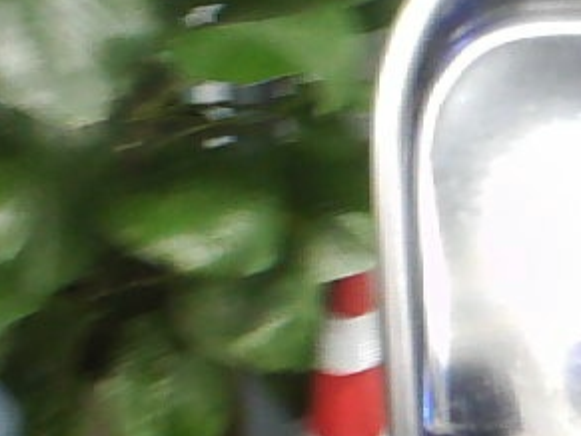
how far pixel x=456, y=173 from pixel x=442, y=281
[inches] 0.7 inches
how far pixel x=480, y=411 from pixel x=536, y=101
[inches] 1.9 inches
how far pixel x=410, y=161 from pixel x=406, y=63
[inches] 0.5 inches
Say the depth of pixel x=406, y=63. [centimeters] 11.6 centimeters
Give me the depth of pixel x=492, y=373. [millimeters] 149 millimeters
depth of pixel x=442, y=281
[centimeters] 14.8 centimeters
